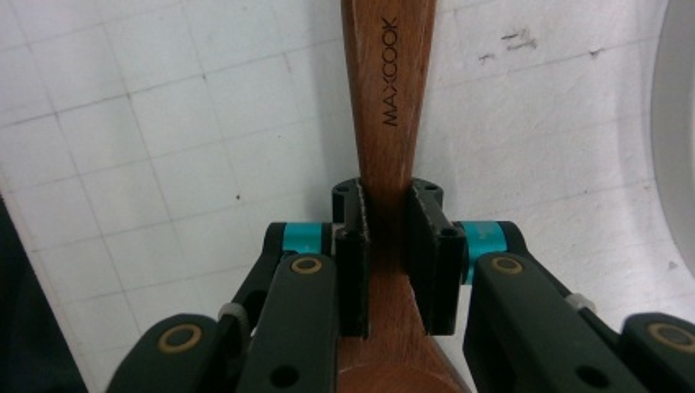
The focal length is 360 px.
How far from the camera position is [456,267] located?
0.07 meters

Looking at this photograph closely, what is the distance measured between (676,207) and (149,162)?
15.3cm

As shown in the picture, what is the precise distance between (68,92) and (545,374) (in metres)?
0.13

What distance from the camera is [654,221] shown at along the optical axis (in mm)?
105

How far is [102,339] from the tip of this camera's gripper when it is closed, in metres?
0.10

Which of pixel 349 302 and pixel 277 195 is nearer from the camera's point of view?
pixel 349 302

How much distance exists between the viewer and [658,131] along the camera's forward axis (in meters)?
0.10

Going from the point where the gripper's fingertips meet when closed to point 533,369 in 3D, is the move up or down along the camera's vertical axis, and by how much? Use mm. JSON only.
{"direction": "down", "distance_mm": 16}

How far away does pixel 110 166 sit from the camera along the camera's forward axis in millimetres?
109

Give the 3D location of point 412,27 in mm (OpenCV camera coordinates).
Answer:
(14, -37, 77)

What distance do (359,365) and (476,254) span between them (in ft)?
0.16

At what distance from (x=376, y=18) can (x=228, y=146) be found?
0.06m

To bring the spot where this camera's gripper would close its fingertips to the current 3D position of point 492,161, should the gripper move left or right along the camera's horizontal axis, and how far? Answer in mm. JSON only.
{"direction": "right", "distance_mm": 34}

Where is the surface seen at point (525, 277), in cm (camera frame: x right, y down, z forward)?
(3.1, 1.4, 6.1)

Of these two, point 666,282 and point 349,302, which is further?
point 666,282

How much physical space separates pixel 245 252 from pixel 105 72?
0.07 meters

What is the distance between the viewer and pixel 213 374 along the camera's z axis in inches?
2.02

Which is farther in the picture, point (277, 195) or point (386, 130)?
point (277, 195)

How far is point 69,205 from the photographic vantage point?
113mm

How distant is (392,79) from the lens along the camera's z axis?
0.08 m

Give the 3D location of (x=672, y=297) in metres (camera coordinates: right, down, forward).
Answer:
(0.101, 0.031, 0.110)

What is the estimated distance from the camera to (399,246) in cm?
8.9

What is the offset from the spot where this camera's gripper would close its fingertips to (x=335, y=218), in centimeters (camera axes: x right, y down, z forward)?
(-1.2, -0.1, -2.5)

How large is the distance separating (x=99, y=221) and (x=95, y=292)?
2.5cm

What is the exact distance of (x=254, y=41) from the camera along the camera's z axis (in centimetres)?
9.7
